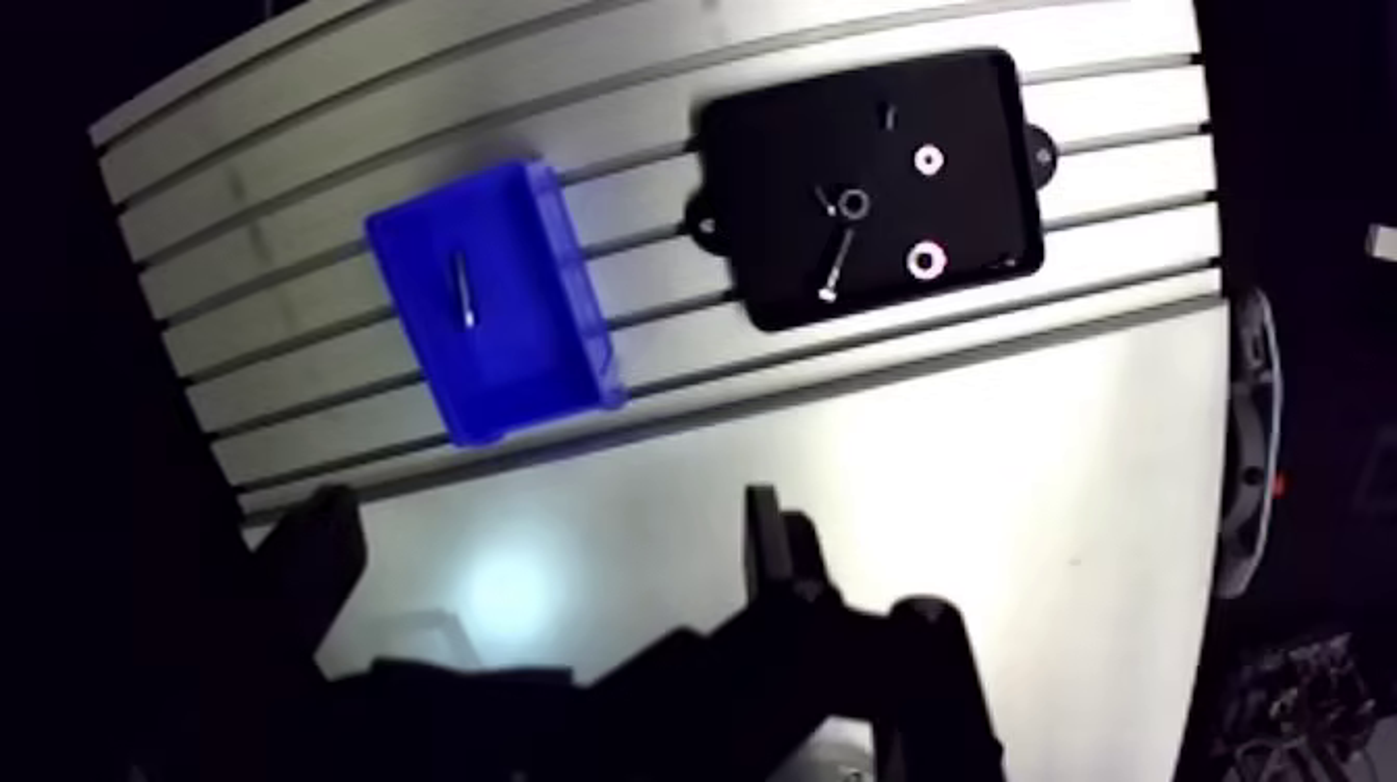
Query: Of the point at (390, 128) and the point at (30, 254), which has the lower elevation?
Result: point at (390, 128)
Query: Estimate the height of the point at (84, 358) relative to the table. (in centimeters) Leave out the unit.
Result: 7.1
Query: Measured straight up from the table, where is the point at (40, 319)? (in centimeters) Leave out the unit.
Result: 9.4
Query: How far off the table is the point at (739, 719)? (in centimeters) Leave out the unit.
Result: 42.2
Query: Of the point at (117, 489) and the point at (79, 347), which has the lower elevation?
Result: point at (79, 347)
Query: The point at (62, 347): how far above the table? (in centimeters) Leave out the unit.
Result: 8.5
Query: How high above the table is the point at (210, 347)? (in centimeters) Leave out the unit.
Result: 0.0
